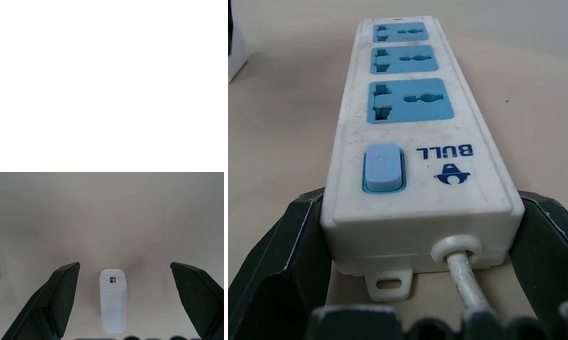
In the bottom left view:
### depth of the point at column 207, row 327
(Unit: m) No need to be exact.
0.07

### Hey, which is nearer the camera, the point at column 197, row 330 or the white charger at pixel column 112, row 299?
point at column 197, row 330

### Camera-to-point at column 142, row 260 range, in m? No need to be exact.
0.13

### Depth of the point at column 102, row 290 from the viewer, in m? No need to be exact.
0.11

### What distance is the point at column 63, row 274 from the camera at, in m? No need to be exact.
0.07

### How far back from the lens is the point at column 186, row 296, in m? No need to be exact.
0.08

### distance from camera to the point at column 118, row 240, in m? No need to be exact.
0.12

